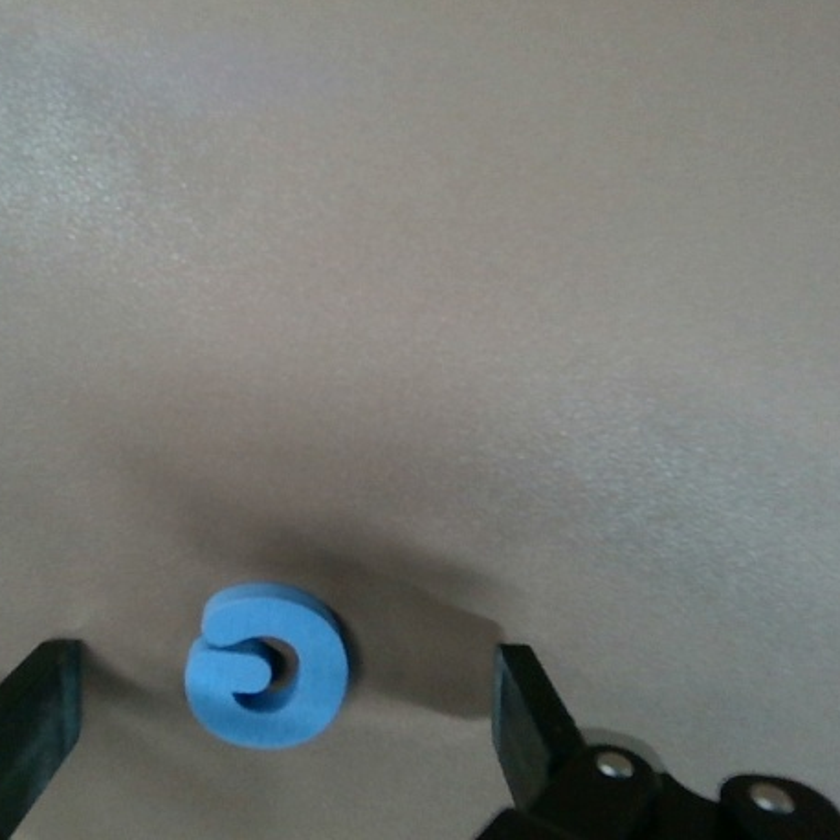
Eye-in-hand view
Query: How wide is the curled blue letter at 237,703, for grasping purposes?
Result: Approximately 3.2 centimeters
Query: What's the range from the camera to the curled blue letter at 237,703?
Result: Approximately 14.0 centimeters
